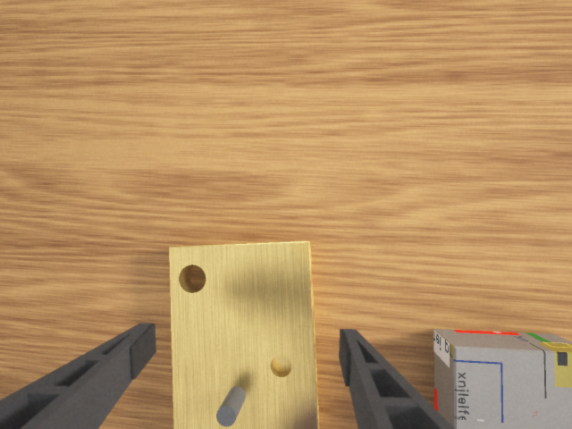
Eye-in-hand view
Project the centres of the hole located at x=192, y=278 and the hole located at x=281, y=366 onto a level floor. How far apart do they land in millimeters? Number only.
64
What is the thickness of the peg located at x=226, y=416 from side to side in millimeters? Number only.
9
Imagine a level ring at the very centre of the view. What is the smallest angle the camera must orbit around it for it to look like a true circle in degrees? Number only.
7
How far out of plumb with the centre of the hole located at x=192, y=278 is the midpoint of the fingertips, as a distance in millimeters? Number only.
43
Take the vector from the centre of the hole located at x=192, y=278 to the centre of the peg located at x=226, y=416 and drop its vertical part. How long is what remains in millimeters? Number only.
63
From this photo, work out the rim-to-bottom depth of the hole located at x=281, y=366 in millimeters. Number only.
6
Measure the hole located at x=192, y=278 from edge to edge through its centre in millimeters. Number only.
15
